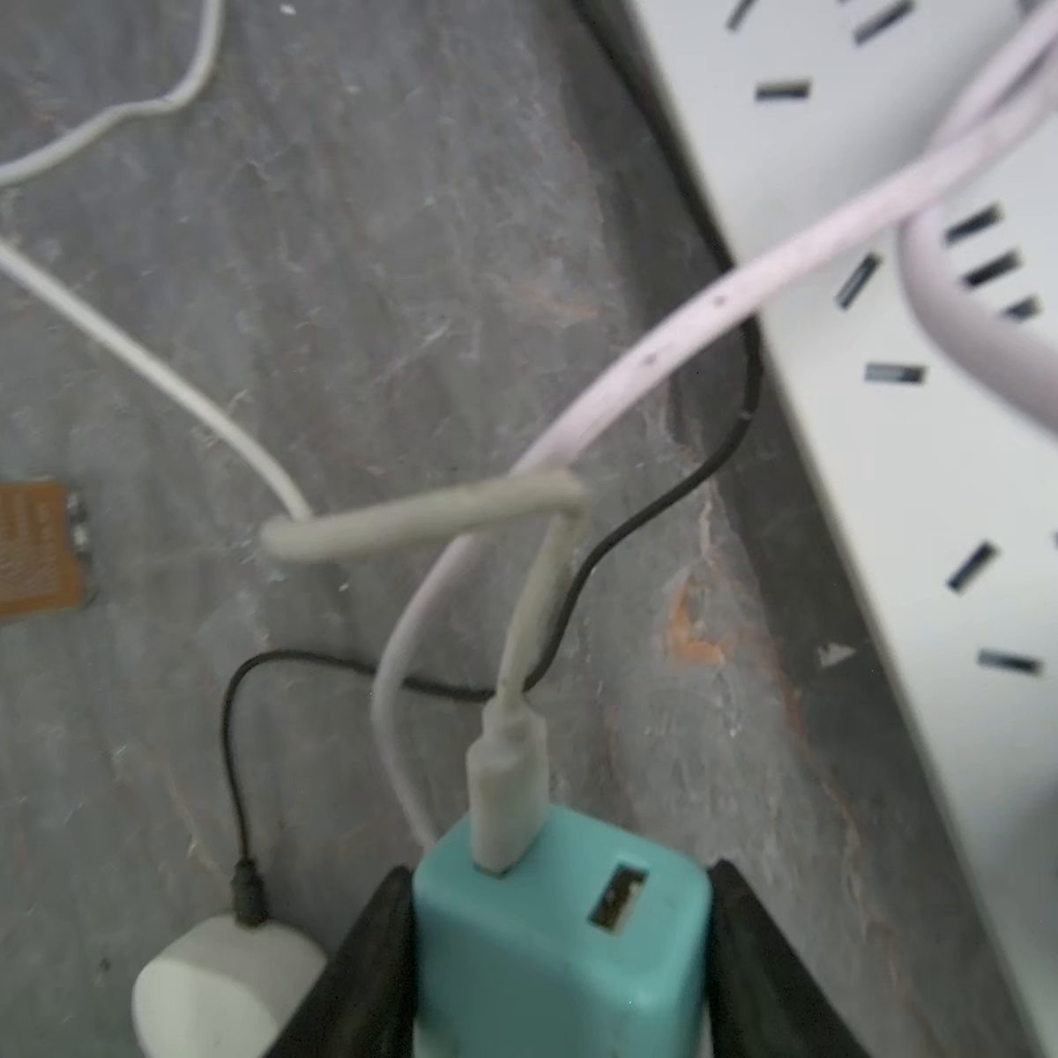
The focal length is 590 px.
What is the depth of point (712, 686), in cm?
13.1
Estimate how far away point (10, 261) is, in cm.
19.0
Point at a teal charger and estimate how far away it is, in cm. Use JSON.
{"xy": [561, 949], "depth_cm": 7.0}
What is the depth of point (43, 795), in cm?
21.9
